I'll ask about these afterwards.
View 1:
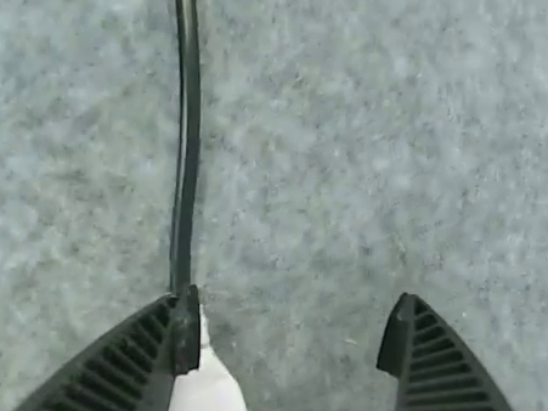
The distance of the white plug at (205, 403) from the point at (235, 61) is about 0.090 m.
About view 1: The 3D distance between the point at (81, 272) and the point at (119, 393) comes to 0.048 m.
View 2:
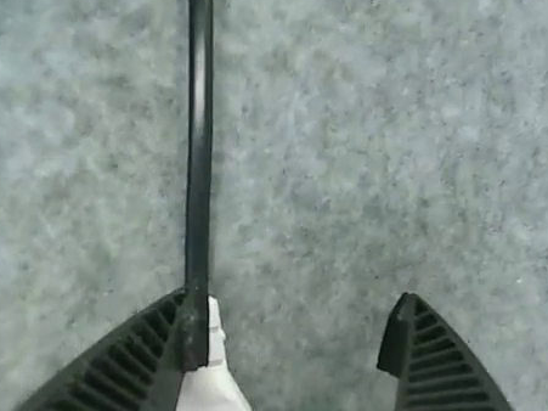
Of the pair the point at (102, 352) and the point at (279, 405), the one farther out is the point at (279, 405).
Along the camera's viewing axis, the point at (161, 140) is 0.117 m out.
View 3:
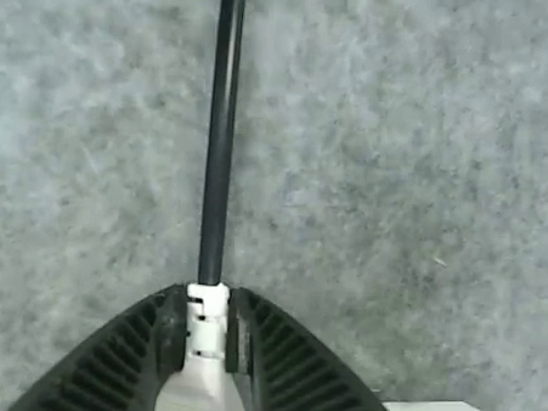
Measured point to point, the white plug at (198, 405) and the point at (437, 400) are 0.067 m apart.
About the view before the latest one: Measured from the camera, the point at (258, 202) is 0.125 m away.
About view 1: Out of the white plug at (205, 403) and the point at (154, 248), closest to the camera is the white plug at (205, 403).
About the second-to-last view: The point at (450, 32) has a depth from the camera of 0.141 m.
